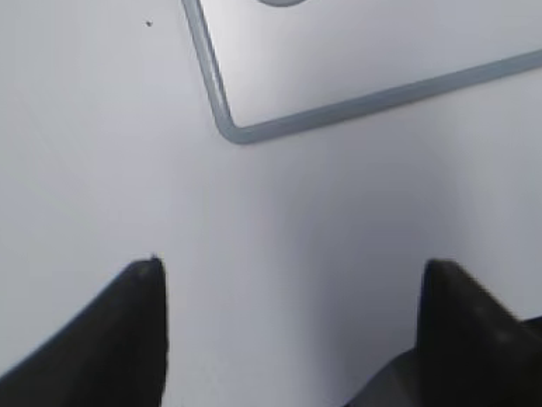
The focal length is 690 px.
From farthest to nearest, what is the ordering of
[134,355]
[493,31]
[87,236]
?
1. [87,236]
2. [493,31]
3. [134,355]

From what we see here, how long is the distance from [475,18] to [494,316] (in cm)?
23.8

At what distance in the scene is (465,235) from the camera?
0.331m

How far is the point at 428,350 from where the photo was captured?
115 mm

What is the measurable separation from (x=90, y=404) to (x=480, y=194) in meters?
0.273

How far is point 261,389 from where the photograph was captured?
34.8 cm

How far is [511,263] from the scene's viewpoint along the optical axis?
1.091 feet

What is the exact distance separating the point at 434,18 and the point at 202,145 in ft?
0.401

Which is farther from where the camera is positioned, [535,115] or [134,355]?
[535,115]

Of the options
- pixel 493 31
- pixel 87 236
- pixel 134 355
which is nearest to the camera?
pixel 134 355

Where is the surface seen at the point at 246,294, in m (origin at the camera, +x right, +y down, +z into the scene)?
(-0.012, 0.043, 0.339)

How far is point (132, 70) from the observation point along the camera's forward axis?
319 mm

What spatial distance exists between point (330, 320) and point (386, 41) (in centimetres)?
13.6

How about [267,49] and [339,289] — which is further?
[339,289]

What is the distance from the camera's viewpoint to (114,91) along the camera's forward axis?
32.2 centimetres

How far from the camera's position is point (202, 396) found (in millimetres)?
349

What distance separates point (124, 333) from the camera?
0.313ft

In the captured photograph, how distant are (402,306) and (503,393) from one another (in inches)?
10.22

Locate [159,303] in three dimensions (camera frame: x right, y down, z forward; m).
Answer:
(-0.018, 0.016, 0.115)

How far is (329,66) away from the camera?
312 mm

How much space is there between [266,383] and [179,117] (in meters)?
0.136

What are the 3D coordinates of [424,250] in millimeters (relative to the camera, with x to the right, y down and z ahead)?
(73, 22, 333)

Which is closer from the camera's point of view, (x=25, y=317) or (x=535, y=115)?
(x=535, y=115)
